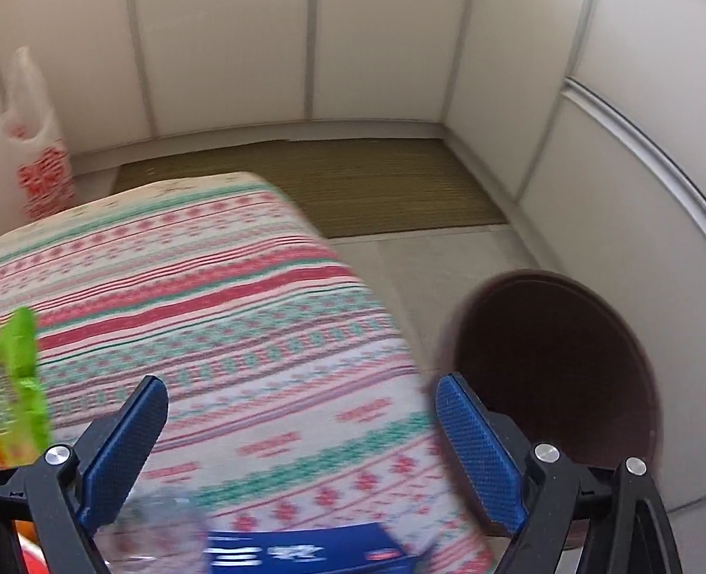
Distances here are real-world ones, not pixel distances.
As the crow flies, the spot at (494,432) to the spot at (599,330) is 0.341 m.
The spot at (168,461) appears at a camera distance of 0.203 m.
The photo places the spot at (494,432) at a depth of 0.082 m.
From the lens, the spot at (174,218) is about 0.348 m away.
